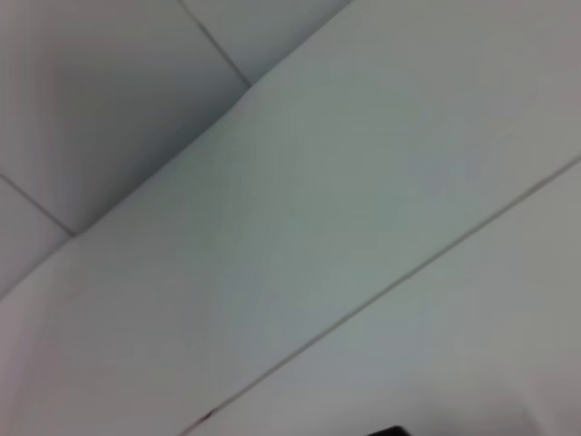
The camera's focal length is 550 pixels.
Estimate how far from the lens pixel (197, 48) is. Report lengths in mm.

815 millimetres

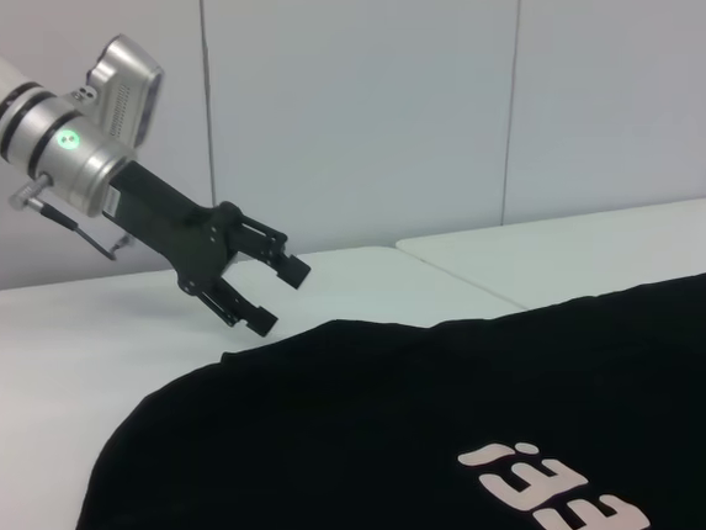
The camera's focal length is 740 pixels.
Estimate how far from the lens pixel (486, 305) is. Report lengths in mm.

698 millimetres

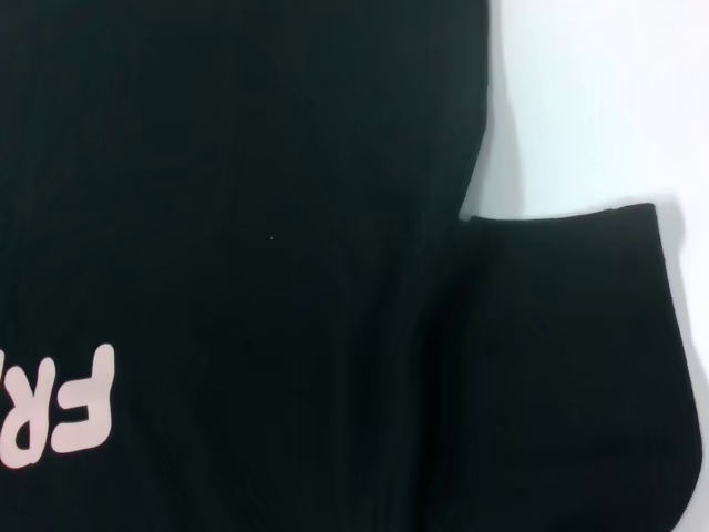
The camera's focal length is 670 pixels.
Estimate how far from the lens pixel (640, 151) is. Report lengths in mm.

237 millimetres

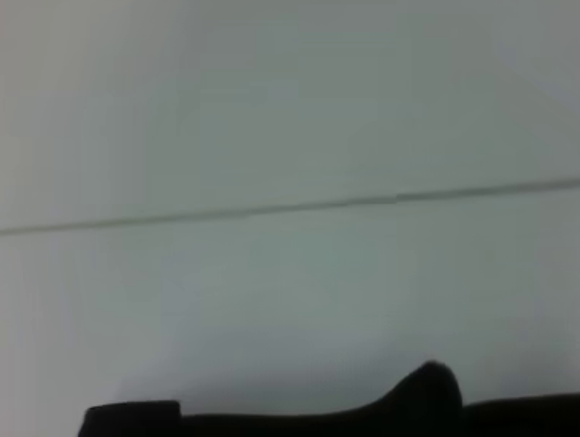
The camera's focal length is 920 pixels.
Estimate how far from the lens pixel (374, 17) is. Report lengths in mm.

480 millimetres

